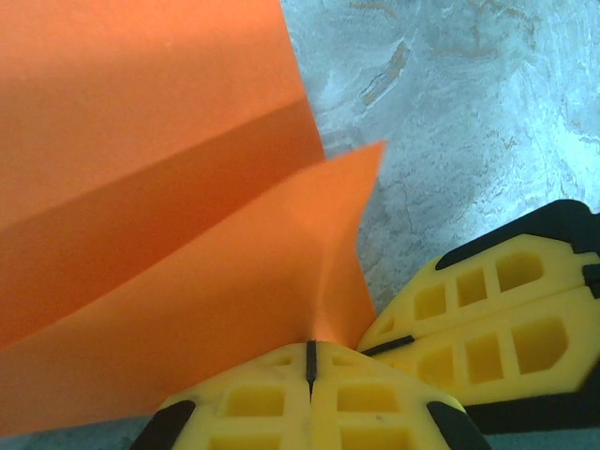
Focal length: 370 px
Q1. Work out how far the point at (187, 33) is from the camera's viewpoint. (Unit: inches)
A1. 2.4 in

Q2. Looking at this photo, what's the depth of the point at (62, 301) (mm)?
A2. 57 mm

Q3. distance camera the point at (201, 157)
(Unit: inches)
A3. 2.7 in

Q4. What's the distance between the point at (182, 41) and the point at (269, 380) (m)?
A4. 0.063 m

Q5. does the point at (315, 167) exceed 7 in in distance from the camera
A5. no

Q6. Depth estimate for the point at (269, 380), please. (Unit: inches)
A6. 2.8 in

